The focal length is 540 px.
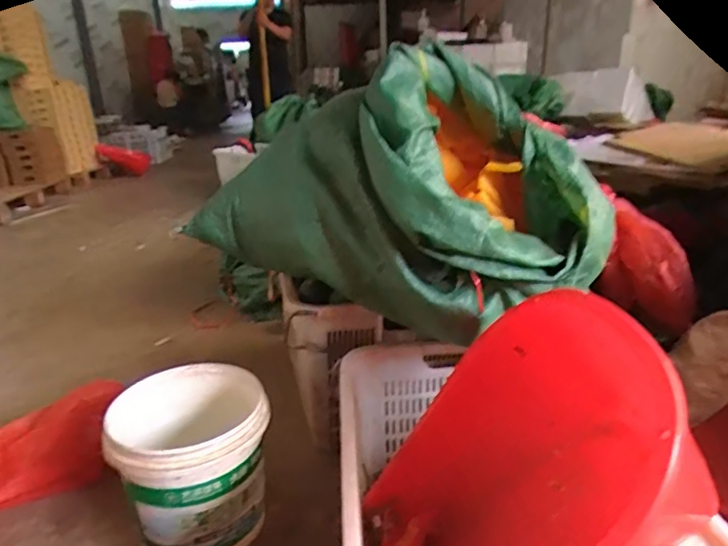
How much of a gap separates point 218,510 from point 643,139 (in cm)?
185.1

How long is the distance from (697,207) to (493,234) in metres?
1.143

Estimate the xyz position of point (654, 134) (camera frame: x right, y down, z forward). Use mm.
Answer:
(1039, -496, 1920)

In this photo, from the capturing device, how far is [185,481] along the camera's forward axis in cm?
82.6

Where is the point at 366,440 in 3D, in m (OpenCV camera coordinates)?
(0.004, 0.327, 1.047)

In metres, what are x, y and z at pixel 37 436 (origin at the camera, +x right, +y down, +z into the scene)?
(-0.632, 0.316, 1.037)

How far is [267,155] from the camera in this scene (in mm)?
1015

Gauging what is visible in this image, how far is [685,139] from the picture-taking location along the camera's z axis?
185.6cm

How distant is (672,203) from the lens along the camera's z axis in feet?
5.583

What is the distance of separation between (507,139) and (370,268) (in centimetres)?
41.6

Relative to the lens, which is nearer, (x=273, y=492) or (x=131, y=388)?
(x=131, y=388)

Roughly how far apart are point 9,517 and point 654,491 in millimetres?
1091

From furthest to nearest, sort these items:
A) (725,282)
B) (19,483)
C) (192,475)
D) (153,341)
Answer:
1. (153,341)
2. (725,282)
3. (19,483)
4. (192,475)

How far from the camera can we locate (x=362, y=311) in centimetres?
104.0

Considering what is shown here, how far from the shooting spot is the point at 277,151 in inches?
39.12

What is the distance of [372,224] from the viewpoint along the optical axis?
861mm

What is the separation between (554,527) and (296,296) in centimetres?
61.6

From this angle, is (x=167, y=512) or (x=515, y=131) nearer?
(x=167, y=512)

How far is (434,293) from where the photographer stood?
33.26 inches

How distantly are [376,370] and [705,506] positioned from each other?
56.4 cm

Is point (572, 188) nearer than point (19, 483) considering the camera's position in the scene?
Yes

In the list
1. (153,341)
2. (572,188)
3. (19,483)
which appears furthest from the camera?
(153,341)

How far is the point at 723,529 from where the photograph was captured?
1.914 ft
